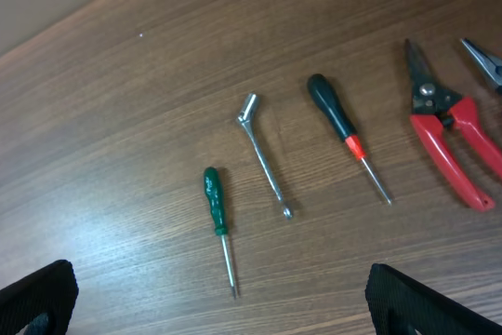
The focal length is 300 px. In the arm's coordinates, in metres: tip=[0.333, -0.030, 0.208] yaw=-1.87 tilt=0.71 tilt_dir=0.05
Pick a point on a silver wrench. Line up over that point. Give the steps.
Silver wrench: at (252, 101)
Spot straight below the gripper: (284, 250)
Offset right in the image ≈ -0.027 m
Offset up in the image ≈ 0.157 m
Image right, in the arm's axes = (cos(yaw), sin(yaw)) = (cos(-1.87), sin(-1.87)) = (-0.295, -0.956)
Image up, in the arm's axes = (-sin(yaw), cos(yaw)) = (0.956, -0.295)
Move = offset right · image right + offset up · image up = -0.027 · (-0.295, -0.956) + 0.157 · (0.956, -0.295) = (0.158, -0.021) m
Target = tip + move = (0.333, -0.030) + (0.158, -0.021) = (0.491, -0.051) m
Length of the move = √(0.158² + (-0.021)²) = 0.159 m
Lined up to begin with (within 0.02 m)? 0.159 ≥ 0.02, so no
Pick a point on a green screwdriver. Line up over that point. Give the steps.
Green screwdriver: at (215, 194)
Spot straight below the gripper: (284, 250)
Offset right in the image ≈ -0.068 m
Offset up in the image ≈ 0.057 m
Image right, in the arm's axes = (cos(yaw), sin(yaw)) = (cos(-1.87), sin(-1.87)) = (-0.295, -0.956)
Image up, in the arm's axes = (-sin(yaw), cos(yaw)) = (0.956, -0.295)
Move = offset right · image right + offset up · image up = -0.068 · (-0.295, -0.956) + 0.057 · (0.956, -0.295) = (0.075, 0.048) m
Target = tip + move = (0.333, -0.030) + (0.075, 0.048) = (0.408, 0.018) m
Length of the move = √(0.075² + 0.048²) = 0.089 m
Lined up to begin with (within 0.02 m)? 0.089 ≥ 0.02, so no
